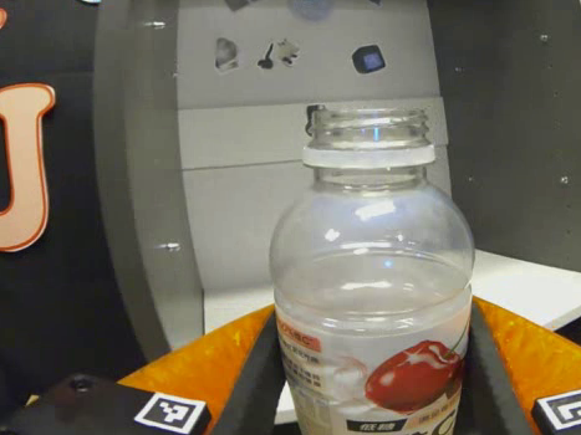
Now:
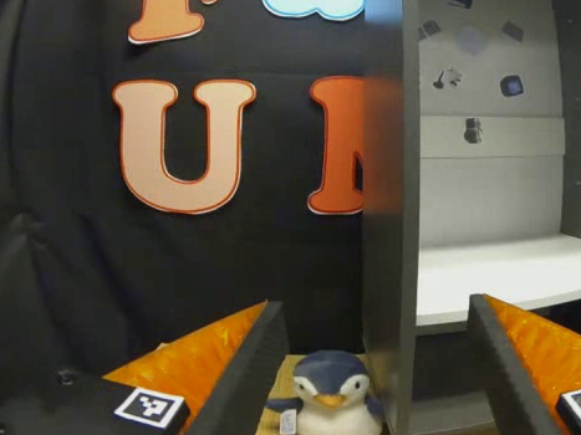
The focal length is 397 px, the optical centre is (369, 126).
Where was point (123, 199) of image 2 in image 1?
out of view
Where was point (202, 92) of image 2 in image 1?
out of view
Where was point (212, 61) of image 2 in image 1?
[13, 64]
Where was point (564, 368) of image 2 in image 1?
on the gripper
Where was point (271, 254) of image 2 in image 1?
[102, 298]
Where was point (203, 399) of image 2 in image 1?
on the gripper
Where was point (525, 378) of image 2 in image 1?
on the gripper
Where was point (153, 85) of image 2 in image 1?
out of view
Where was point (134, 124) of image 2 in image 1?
out of view
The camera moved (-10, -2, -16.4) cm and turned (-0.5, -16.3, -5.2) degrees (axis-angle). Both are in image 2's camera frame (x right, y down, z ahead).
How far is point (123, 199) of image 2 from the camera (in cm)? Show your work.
Same point in image 1: out of view, so can't triangulate
Depth by eye ≈ 71.9 cm
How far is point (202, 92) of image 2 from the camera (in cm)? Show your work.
Same point in image 1: out of view, so can't triangulate
Depth by eye ≈ 74.1 cm
